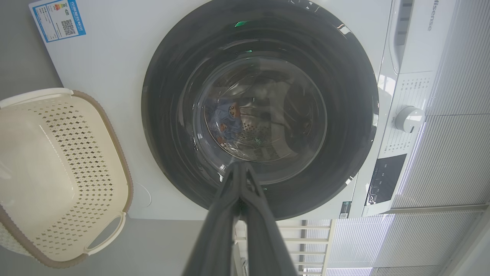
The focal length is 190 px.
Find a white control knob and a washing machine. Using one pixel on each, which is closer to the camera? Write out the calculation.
White control knob: at (410, 118), depth ≈ 35.5 cm
Washing machine: at (281, 84), depth ≈ 39.1 cm
Compare the depths: 35.5 < 39.1
Closer to the camera: white control knob
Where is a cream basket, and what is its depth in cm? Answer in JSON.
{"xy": [67, 185], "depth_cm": 41.0}
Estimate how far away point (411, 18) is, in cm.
30.0
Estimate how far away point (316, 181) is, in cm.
40.7
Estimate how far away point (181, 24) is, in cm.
30.4
